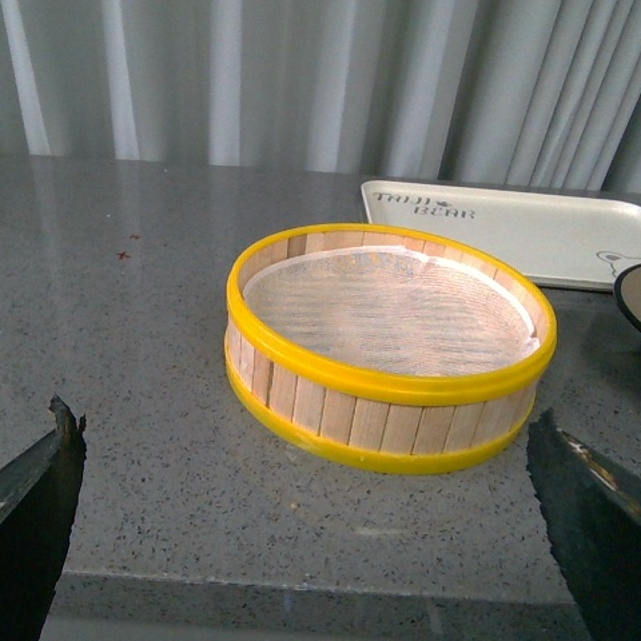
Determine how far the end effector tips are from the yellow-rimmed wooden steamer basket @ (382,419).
about 19.2 centimetres
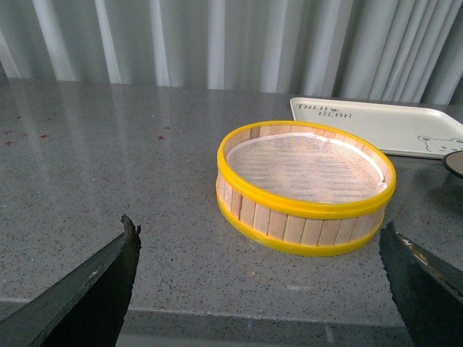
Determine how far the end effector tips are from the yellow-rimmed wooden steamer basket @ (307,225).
about 19.2 centimetres
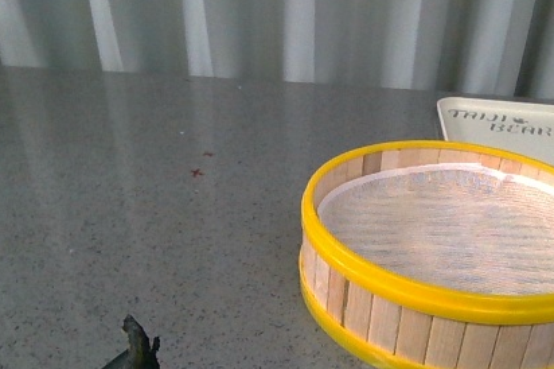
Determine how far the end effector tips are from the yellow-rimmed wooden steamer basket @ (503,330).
about 19.4 centimetres
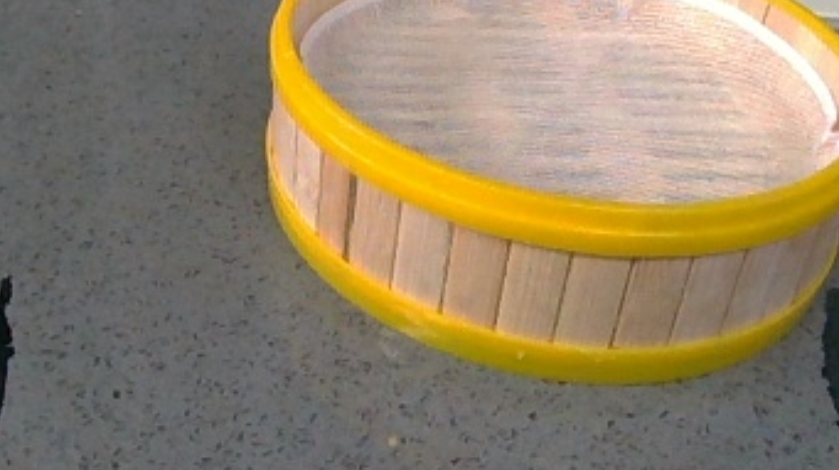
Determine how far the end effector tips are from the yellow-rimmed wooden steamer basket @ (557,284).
about 19.2 centimetres
